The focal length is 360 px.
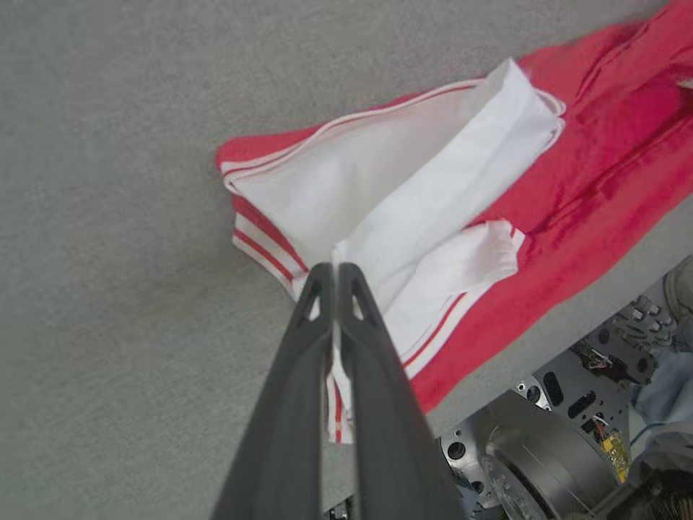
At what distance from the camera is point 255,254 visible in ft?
0.651

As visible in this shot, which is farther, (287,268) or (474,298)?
(474,298)

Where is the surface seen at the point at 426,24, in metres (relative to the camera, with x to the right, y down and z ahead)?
(0.050, -0.145, 0.210)

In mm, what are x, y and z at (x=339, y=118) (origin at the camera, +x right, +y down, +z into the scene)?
(-4, -83, 202)

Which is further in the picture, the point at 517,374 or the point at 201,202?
the point at 517,374

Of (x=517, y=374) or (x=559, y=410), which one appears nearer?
(x=517, y=374)

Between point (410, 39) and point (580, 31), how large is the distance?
127mm

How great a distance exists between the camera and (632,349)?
1.909 ft

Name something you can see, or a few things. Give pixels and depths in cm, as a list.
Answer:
- grey sneaker [690,289]: 78.6 cm

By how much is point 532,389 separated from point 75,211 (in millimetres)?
629

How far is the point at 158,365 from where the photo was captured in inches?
7.92

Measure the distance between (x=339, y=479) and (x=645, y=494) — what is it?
0.316 m

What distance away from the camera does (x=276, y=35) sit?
195 millimetres

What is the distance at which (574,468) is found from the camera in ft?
1.345

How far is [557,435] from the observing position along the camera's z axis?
1.442 ft

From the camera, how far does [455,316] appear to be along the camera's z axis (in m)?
0.233

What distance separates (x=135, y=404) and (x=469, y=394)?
0.233 meters

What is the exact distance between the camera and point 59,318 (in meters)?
0.188
